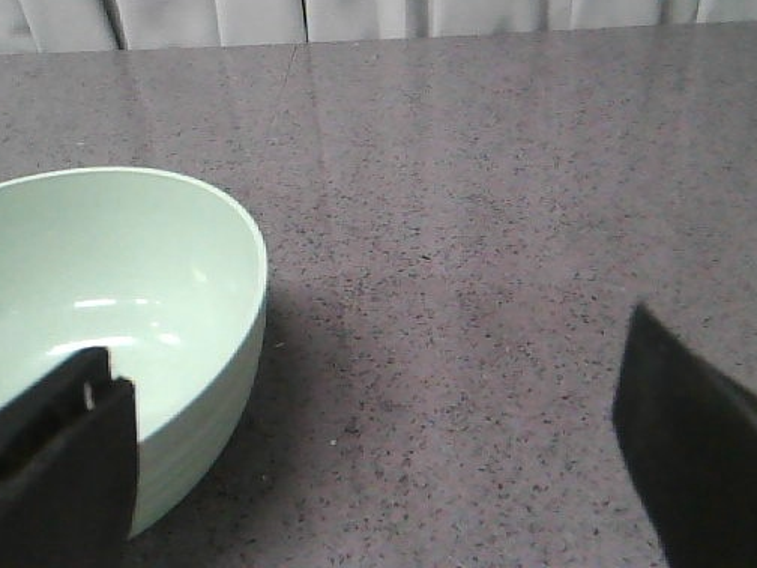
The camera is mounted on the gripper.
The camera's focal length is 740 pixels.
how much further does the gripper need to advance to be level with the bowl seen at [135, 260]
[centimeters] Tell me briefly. The axial distance from the jaws to the bowl seen at [135, 260] is 25.5 cm.
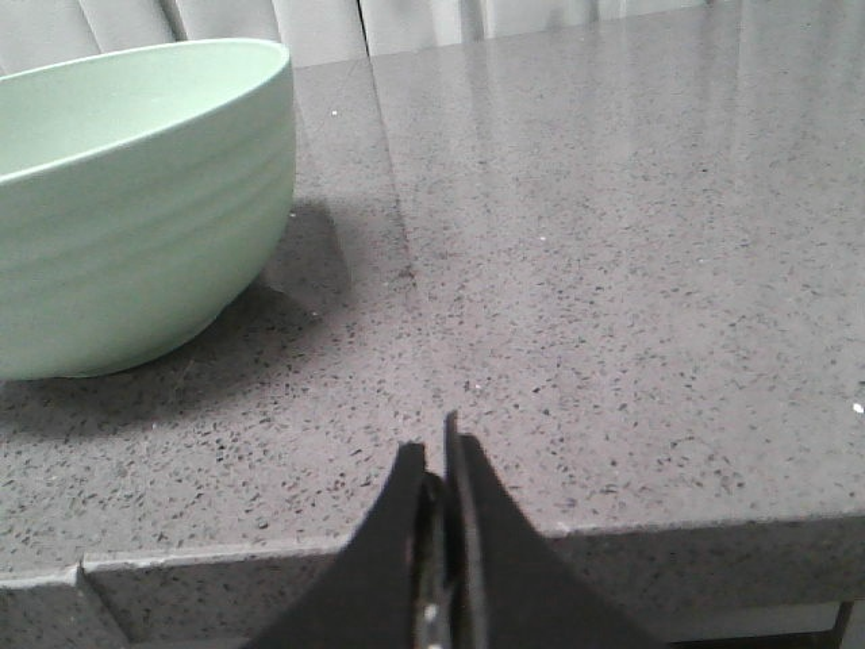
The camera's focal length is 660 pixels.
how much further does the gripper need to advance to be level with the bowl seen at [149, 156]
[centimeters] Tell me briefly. The axial distance from the jaws to the bowl seen at [149, 156] is 10.0 cm.
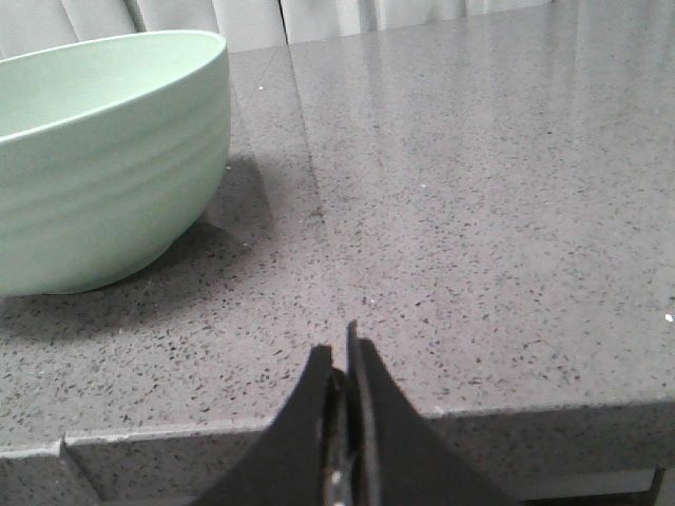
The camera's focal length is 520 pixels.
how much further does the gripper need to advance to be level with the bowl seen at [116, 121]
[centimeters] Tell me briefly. The axial distance from the jaws to the bowl seen at [116, 121] is 10.1 cm.
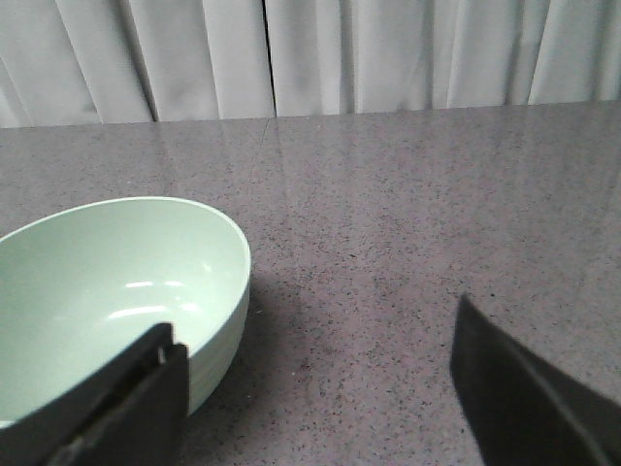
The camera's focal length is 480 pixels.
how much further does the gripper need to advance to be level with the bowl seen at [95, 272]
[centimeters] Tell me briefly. The axial distance from the jaws to the bowl seen at [95, 272] is 24.6 cm.
